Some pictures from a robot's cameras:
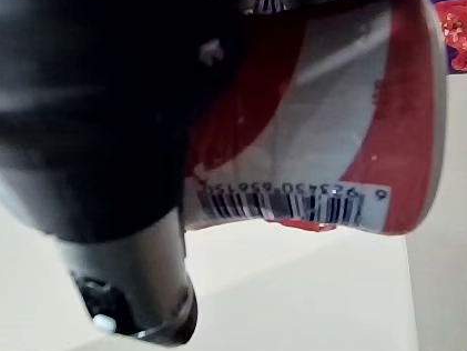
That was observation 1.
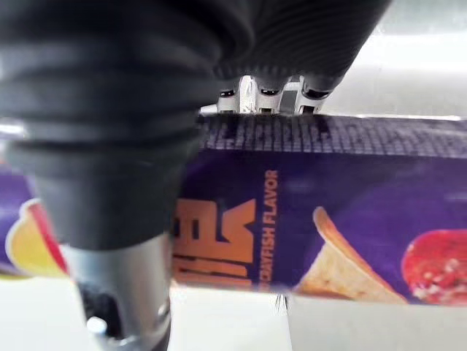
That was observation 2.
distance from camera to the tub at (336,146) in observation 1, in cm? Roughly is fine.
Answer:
Its depth is about 8 cm.
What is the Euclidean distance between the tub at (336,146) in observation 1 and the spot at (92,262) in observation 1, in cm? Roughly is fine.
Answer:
It comes to 6 cm.
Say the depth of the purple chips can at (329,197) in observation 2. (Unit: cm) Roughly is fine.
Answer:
7 cm from the camera.
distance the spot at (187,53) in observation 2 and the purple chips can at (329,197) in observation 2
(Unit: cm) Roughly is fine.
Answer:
I'd say 6 cm.
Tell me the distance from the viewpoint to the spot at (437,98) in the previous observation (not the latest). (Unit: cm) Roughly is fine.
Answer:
7 cm, roughly.
